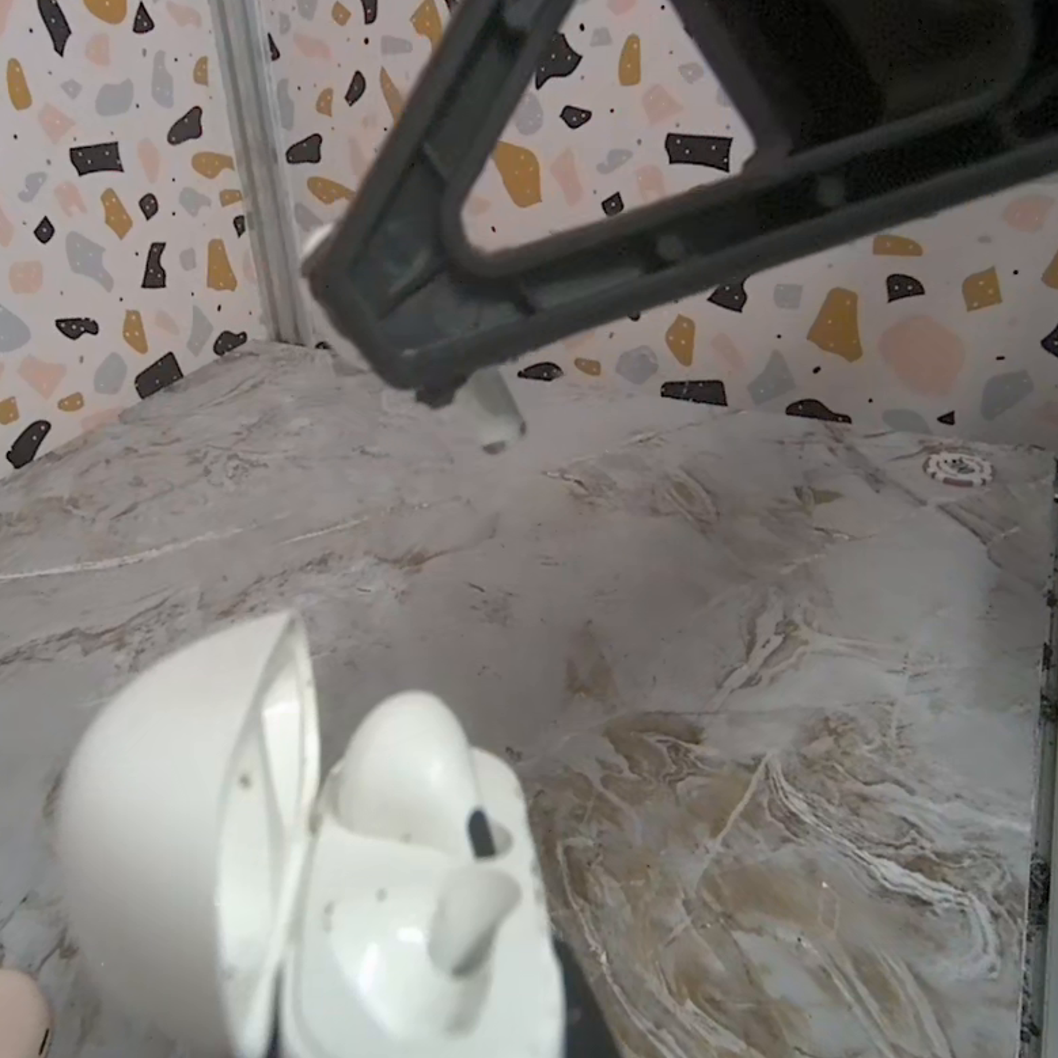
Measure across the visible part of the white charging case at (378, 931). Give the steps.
True size: about 3.1 cm
Opposite edges: (226, 1056), (526, 812)
Size in the image = sqrt((526 - 226)^2 + (1056 - 812)^2) = 387 px
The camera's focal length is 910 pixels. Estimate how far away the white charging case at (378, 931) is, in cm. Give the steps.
Distance from the camera = focal length * true size / size in the image = 910 * 3.1 / 387 = 7.3 cm
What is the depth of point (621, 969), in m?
0.333
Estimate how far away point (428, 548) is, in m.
0.586
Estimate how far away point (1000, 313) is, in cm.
66.1
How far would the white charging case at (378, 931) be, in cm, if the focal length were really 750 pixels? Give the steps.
Distance from the camera = focal length * true size / size in the image = 750 * 3.1 / 387 = 6.0 cm
